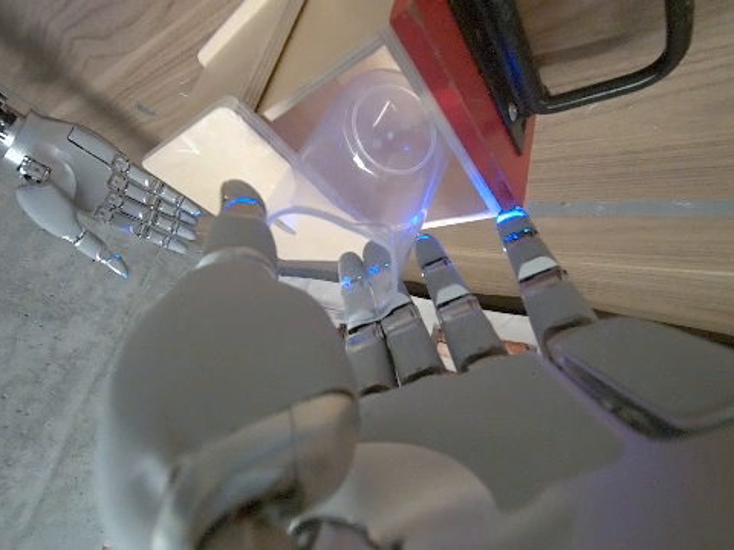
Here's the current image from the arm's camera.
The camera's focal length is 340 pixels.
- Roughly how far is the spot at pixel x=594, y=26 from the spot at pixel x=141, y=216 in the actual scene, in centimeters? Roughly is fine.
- 47 centimeters.
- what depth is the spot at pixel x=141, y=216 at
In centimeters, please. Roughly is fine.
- 42 centimeters.
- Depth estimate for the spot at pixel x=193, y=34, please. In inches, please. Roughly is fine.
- 11 inches.
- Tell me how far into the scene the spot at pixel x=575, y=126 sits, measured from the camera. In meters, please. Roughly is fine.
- 0.25 meters.
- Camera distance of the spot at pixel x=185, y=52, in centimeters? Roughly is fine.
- 30 centimeters.
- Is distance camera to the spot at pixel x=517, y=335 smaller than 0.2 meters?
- No.
